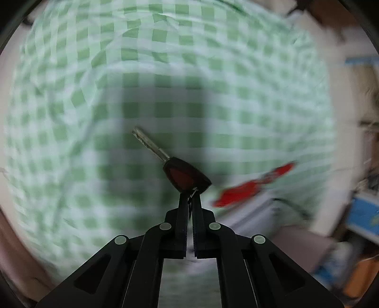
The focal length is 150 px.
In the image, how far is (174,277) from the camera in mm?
194

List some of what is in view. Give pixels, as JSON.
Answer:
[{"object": "key", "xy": [185, 176]}]
